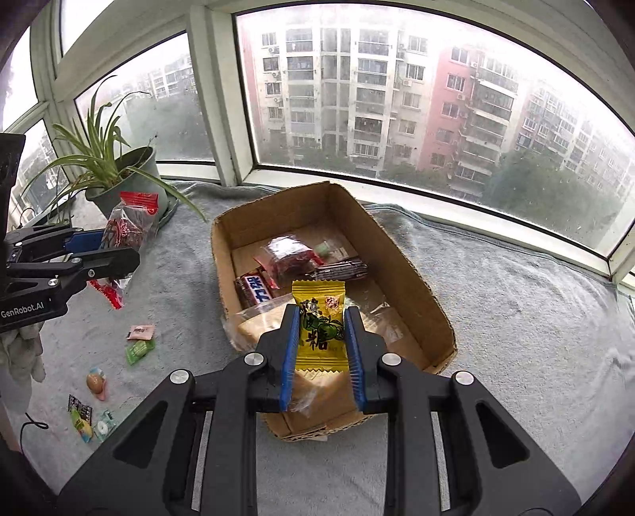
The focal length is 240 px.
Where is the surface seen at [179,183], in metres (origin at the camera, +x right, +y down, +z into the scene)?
(-0.285, -0.137, 0.429)

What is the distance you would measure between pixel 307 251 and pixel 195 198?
0.890 feet

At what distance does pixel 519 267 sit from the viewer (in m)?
0.282

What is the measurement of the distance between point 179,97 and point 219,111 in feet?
0.469

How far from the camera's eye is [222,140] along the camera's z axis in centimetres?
34.0

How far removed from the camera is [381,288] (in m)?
0.273

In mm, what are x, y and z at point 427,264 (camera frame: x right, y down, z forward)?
(143, 18, 300)

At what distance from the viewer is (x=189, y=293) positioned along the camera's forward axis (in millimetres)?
278

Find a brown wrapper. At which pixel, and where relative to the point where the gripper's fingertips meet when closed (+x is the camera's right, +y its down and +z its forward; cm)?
[341,269], offset (2.4, -1.7, 13.0)

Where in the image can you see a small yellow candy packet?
(320, 318)

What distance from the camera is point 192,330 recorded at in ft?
0.806

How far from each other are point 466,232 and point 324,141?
264 mm

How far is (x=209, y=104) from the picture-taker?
0.284 metres

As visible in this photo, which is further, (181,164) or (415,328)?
(181,164)

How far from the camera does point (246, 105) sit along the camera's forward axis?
33.0 centimetres

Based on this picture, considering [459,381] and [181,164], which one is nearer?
[459,381]

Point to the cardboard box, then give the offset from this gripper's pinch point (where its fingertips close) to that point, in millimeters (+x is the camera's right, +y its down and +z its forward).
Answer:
(413, 277), offset (89, -11, 92)

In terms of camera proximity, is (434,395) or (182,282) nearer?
(434,395)

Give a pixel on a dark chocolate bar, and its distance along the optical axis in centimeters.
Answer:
(254, 289), 25.1 centimeters

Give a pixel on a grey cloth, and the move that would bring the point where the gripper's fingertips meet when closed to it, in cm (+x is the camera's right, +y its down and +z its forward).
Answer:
(516, 302), offset (27.3, 3.4, 12.2)

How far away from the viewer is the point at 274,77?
290 millimetres

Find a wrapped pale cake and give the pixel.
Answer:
(262, 322)

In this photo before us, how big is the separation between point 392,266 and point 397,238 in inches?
3.61
